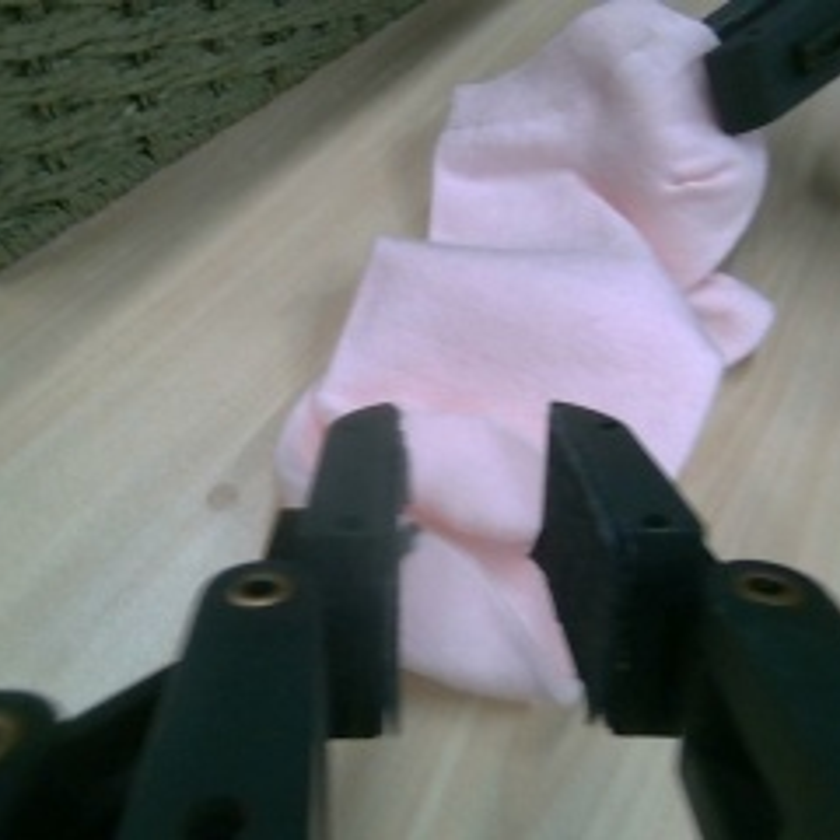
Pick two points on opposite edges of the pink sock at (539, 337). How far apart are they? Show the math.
Physical span ≈ 8.2 cm
Endpoints: (371, 251), (704, 423)
Span in pixels = √((704 − 371)² + (423 − 251)²) = 375 px
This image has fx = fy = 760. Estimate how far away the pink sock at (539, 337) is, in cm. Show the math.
Distance from the camera = focal length × physical span / span in pixels = 760 × 8.2 / 375 = 16.6 cm
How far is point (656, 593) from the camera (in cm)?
7.4
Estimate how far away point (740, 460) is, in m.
0.196
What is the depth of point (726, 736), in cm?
6.8
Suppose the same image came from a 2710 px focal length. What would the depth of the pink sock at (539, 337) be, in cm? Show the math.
Distance from the camera = focal length × physical span / span in pixels = 2710 × 8.2 / 375 = 59.3 cm
